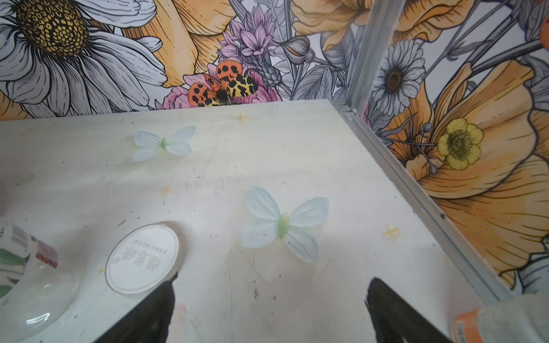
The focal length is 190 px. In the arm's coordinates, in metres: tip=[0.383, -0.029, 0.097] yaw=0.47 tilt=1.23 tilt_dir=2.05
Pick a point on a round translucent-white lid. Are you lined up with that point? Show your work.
Round translucent-white lid: pixel (142, 258)
Going straight down, the gripper lands at: (270, 325)
Error right in the image ≈ -0.126 m
Error up in the image ≈ 0.047 m
Image right, in the arm's axes = (cos(yaw), sin(yaw)) = (cos(0.47), sin(0.47)) = (0.892, 0.453)
Image up, in the arm's axes = (-sin(yaw), cos(yaw)) = (-0.453, 0.892)
Move = error right · image right + error up · image up = -0.126 · (0.892, 0.453) + 0.047 · (-0.453, 0.892) = (-0.134, -0.015) m
Goal = tip + move = (0.383, -0.029) + (-0.134, -0.015) = (0.249, -0.044) m
Distance to move = √((-0.134)² + (-0.015)²) = 0.135 m
Lined up (within 0.02 m)? 0.135 ≥ 0.02, so no
